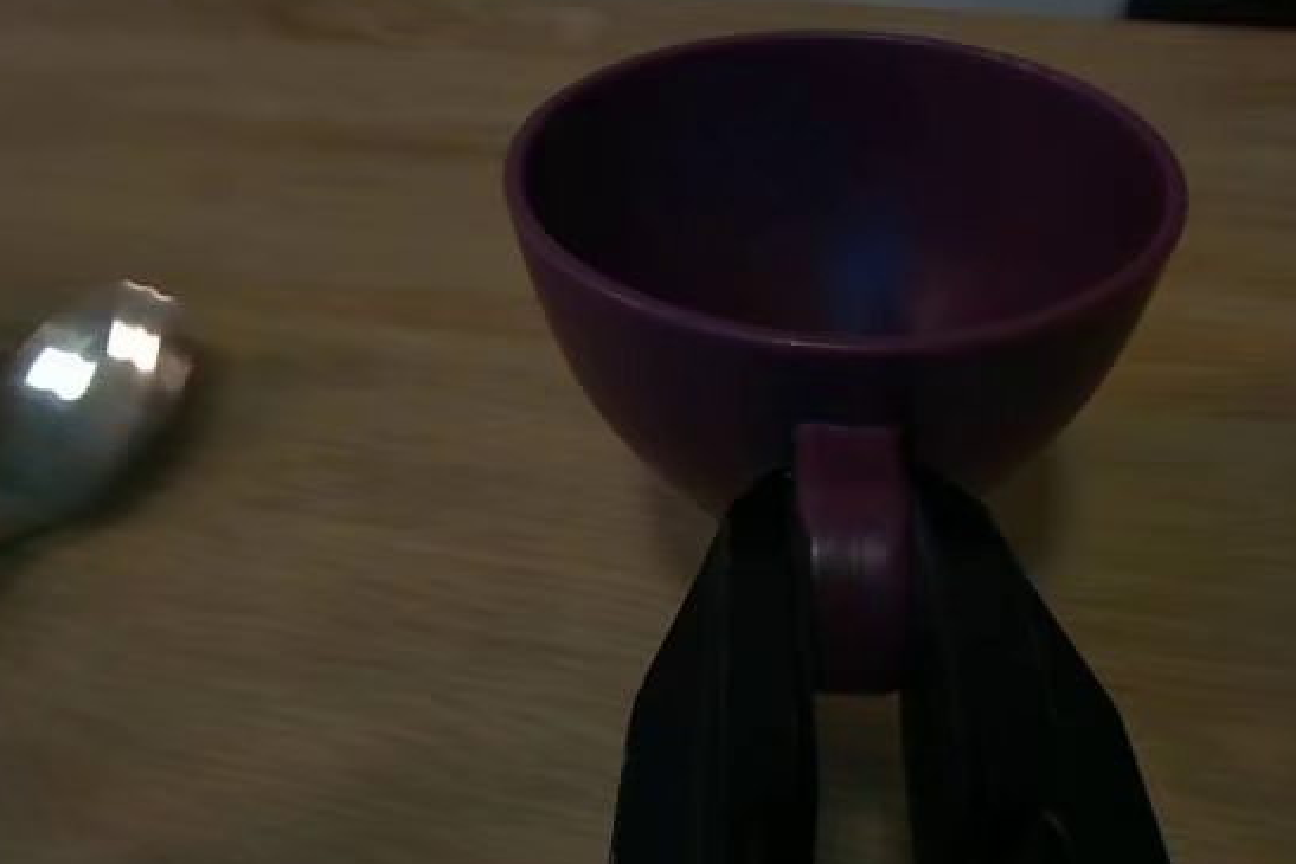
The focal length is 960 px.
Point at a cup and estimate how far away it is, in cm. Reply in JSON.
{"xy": [837, 256], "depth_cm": 18.9}
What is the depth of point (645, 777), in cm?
6.8
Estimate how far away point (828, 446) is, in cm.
9.9
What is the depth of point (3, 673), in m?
0.173
